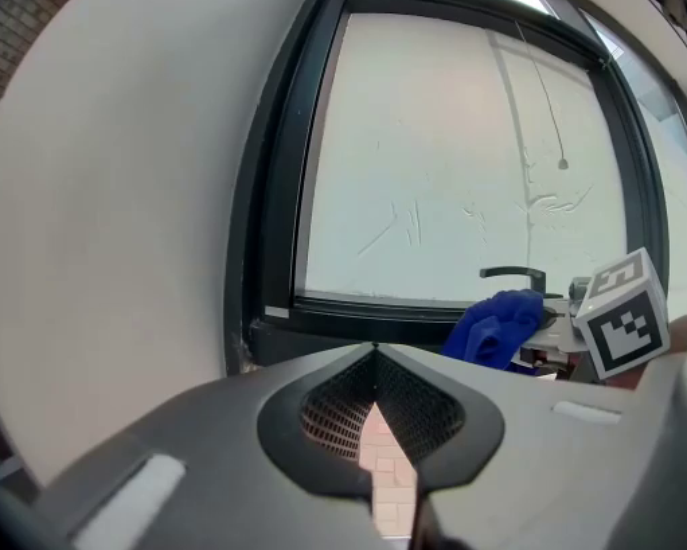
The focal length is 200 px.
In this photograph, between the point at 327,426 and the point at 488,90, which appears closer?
the point at 327,426

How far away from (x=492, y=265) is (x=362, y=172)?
283 millimetres

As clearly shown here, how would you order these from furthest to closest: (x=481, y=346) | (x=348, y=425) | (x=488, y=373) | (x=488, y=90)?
(x=488, y=90) > (x=481, y=346) > (x=348, y=425) > (x=488, y=373)

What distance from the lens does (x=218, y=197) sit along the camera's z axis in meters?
0.242

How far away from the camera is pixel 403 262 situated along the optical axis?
32.3cm

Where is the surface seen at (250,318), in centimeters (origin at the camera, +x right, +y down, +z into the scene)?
(-13.5, 6.4, 28.9)

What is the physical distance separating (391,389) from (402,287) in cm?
24.4

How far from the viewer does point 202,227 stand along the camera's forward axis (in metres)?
0.228

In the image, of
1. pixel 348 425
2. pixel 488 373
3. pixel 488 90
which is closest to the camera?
pixel 488 373

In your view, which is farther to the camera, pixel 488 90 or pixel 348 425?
pixel 488 90

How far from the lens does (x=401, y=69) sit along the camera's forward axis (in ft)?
0.948

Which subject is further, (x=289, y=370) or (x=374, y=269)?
(x=374, y=269)

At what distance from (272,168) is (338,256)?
171 millimetres

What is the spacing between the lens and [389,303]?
29.0cm

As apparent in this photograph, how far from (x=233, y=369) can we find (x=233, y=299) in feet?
0.359

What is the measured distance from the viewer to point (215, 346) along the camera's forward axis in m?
0.273

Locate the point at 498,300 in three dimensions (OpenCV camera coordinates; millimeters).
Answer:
(171, 33, 189)

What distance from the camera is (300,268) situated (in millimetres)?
305

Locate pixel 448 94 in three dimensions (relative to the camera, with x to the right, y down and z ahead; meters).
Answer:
(0.202, -0.361, 0.279)

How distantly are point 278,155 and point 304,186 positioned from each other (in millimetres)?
60

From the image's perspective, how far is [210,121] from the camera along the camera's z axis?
19.1 cm

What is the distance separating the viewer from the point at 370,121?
0.311 meters

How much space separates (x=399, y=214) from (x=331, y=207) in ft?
0.386
